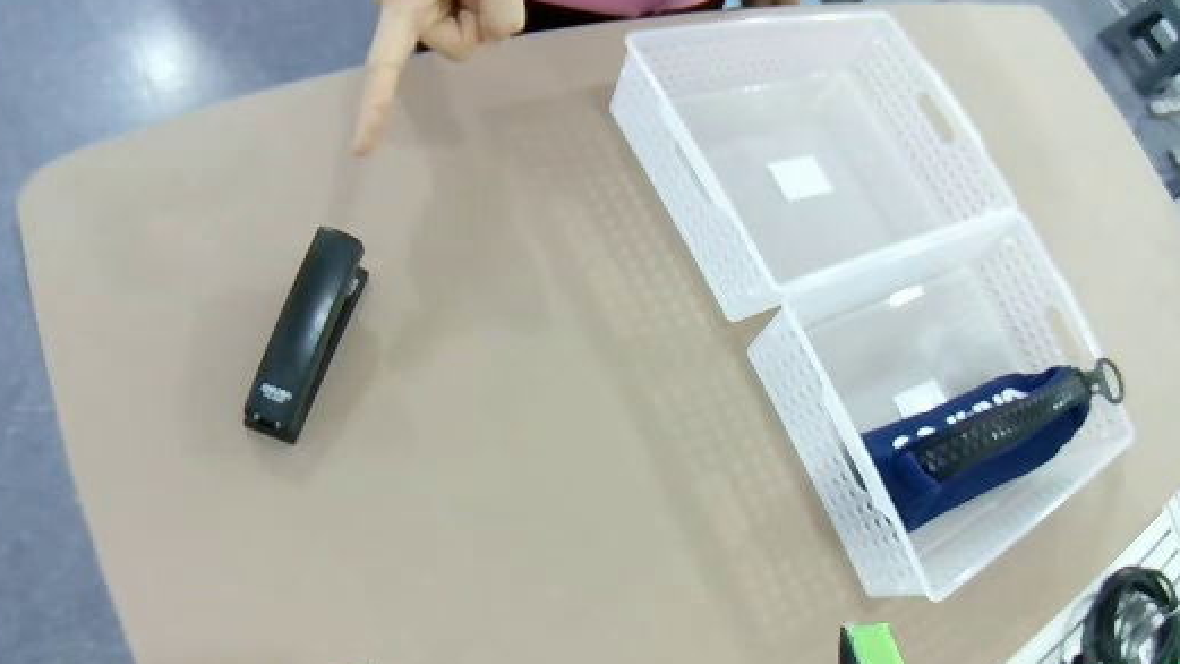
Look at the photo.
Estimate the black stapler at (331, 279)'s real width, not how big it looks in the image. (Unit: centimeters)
3.4 centimeters

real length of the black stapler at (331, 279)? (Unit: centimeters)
11.9 centimeters

